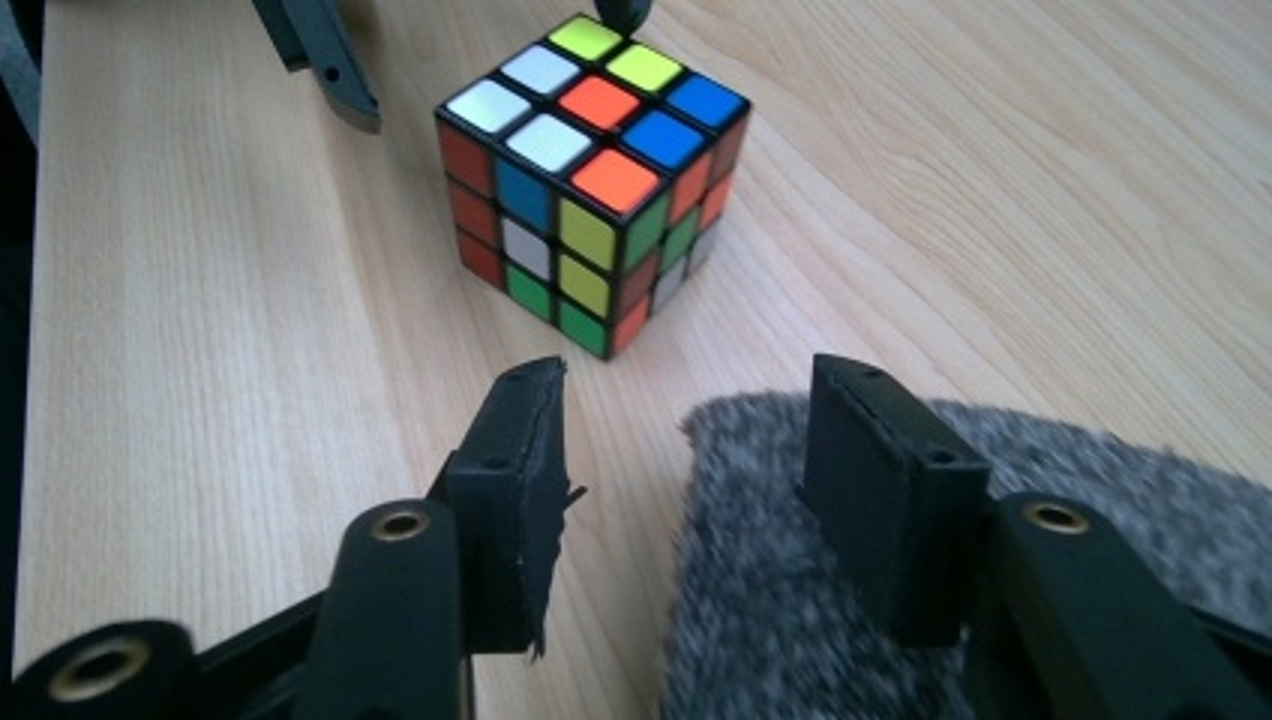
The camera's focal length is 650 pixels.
**Find the true width of the scrambled puzzle cube. Use m. Just the number.**
0.078

**Which of the grey fuzzy cloth and the scrambled puzzle cube is at the front, depth-wise?**
grey fuzzy cloth

**Estimate the real-world distance between the grey fuzzy cloth at column 778, row 652 and the scrambled puzzle cube at column 589, row 139. Use m. Just the number.**
0.115

